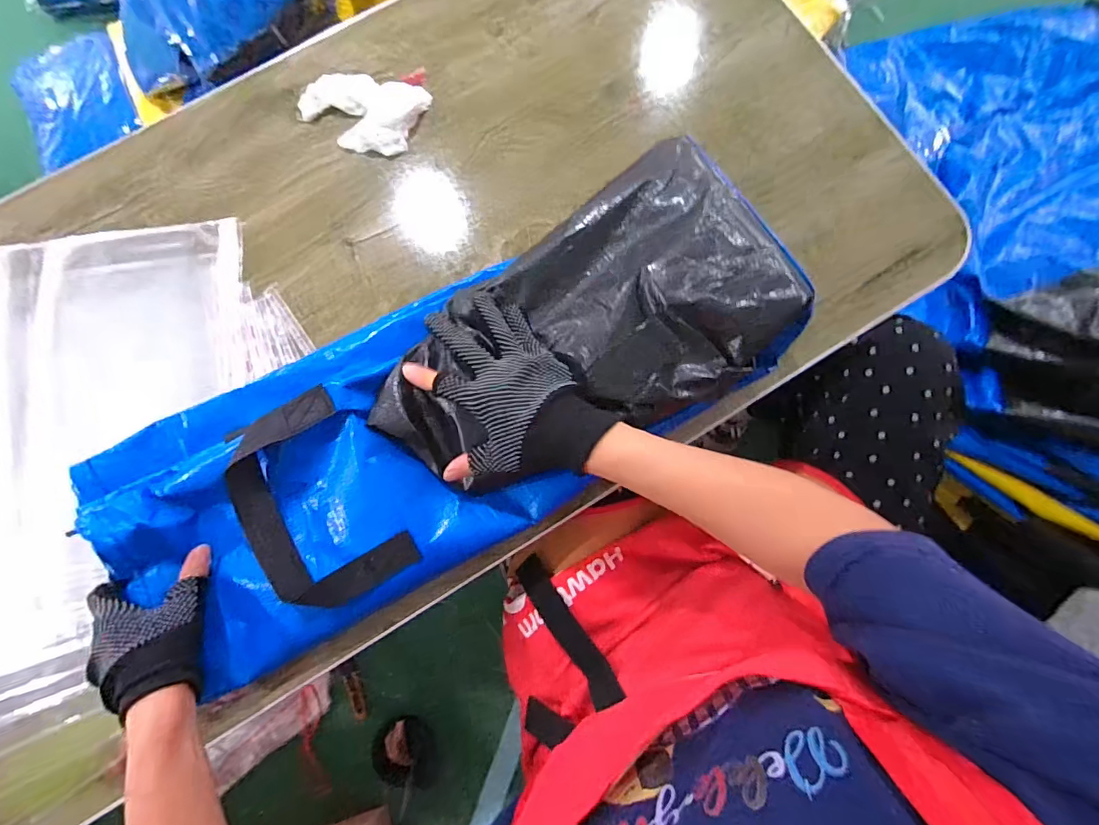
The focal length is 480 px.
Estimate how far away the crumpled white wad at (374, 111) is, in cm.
51.4
